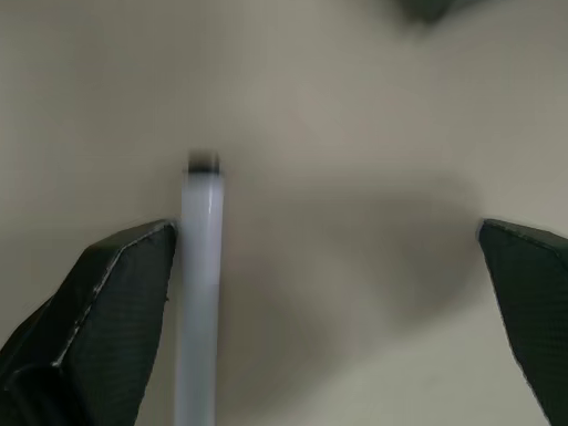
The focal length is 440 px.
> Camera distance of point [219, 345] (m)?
0.103
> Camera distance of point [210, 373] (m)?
0.102
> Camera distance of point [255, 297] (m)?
0.102
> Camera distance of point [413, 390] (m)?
0.101
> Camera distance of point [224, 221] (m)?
0.103
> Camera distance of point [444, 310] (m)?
0.102
